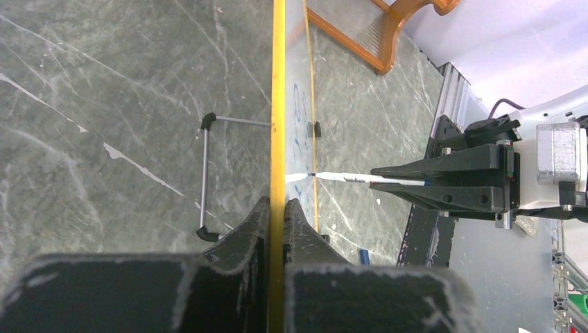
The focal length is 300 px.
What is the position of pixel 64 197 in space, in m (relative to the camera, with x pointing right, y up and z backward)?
(-0.218, -0.028, -0.283)

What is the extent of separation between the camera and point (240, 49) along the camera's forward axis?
43.5 centimetres

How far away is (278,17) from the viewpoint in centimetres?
15.3

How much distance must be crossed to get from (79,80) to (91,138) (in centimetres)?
6.6

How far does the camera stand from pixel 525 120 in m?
0.471

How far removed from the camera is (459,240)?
0.576m

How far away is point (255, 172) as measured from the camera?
39.5cm

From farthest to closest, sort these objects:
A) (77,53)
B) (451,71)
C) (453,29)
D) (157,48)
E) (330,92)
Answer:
(451,71) → (453,29) → (330,92) → (157,48) → (77,53)

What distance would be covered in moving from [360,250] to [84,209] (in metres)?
0.355

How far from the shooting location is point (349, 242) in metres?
0.444

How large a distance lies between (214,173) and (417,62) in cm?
55.6

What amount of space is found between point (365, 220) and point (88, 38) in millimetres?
436

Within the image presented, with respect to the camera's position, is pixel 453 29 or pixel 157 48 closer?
pixel 157 48

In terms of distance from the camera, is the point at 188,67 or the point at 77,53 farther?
the point at 188,67

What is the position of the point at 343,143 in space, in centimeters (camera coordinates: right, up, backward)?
(8.3, 4.1, -49.3)

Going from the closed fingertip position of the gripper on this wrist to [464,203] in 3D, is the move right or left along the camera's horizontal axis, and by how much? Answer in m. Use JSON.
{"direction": "right", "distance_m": 0.164}

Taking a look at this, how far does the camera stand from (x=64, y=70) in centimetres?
31.1

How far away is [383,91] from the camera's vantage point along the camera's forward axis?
1.928 feet

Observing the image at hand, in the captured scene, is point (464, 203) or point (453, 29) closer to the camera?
point (464, 203)

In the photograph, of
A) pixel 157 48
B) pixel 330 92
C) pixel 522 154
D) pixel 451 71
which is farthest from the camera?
pixel 451 71

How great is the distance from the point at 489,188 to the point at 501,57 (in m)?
0.620

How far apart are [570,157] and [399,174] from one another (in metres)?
0.140

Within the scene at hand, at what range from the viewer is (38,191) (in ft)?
0.898

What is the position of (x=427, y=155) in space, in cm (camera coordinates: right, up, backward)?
(27.3, 2.7, -60.6)

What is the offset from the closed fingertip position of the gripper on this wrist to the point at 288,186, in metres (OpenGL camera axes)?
(0.004, 0.009, 0.011)

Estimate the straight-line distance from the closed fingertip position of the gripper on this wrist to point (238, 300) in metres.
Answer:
0.100

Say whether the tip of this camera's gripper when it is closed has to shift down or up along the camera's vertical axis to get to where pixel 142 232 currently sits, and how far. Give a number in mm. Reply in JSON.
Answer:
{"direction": "down", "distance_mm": 48}
